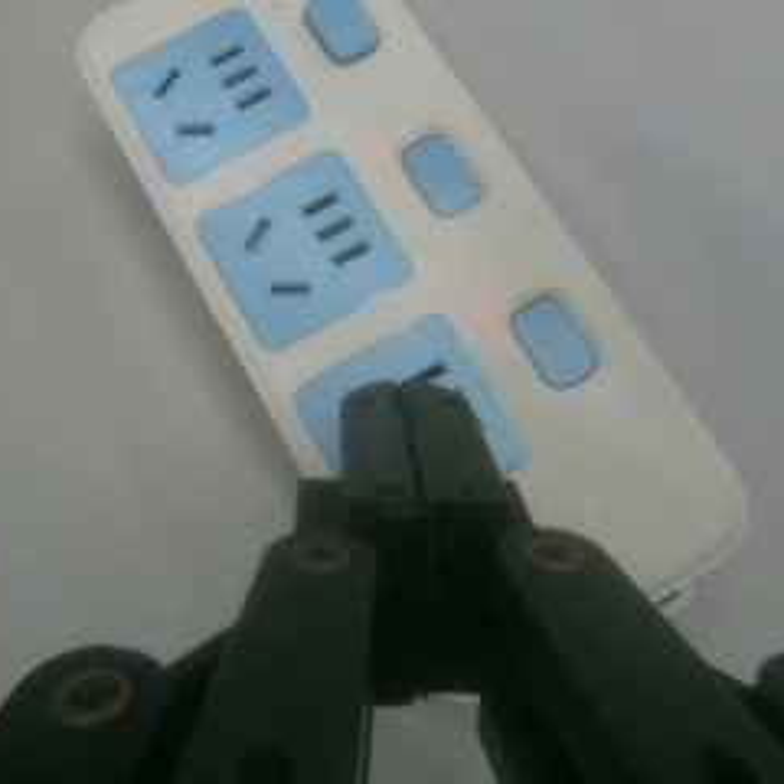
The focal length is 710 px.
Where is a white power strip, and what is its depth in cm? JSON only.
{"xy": [396, 262], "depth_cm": 14.3}
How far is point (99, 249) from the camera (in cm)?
17.8
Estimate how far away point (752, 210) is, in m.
0.17
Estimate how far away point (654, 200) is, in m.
0.18
